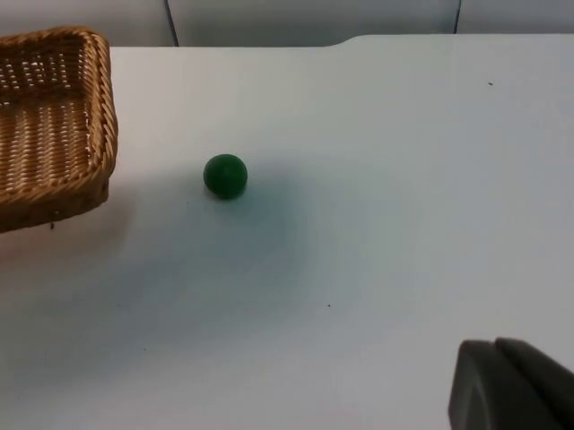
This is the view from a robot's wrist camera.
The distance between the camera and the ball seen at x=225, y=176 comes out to 0.532 metres.
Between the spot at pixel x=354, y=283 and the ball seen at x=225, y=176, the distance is 0.165 metres.
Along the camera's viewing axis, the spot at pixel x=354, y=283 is 0.476 metres out.
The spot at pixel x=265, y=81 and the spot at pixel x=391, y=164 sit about 0.217 metres from each other.
